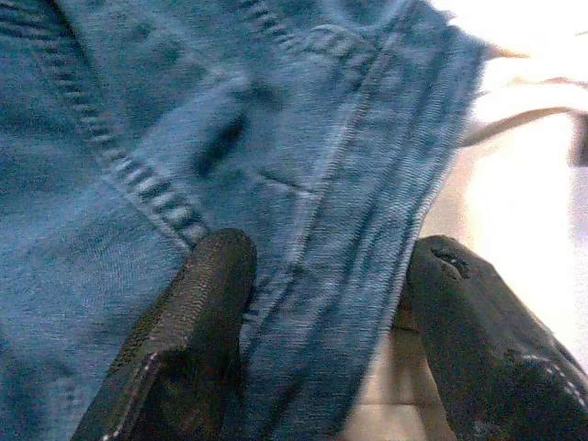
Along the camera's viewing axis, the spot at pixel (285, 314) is 9.0 centimeters out.
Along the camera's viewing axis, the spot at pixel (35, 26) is 12.0 centimeters out.
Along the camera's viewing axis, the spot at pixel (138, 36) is 12.3 centimeters out.
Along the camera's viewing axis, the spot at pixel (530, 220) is 10.6 centimeters out.
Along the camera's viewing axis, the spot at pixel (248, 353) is 8.6 centimeters out.
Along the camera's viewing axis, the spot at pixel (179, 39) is 12.3 centimeters out.
